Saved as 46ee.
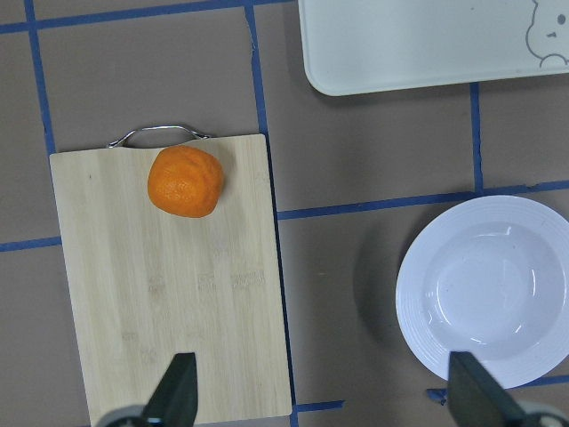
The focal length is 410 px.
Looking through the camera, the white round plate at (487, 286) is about 19.0 inches away.
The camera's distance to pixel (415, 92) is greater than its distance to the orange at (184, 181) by 2.8 inches.
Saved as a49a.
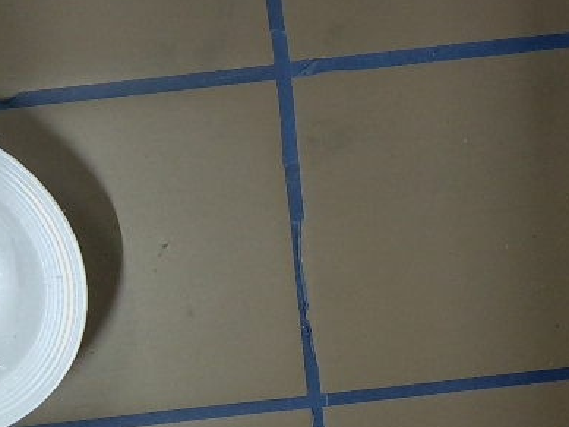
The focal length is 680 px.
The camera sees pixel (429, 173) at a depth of 18.1 inches.
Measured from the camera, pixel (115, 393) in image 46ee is 19.1 inches away.
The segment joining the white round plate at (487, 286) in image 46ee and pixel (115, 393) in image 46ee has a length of 18.0 inches.
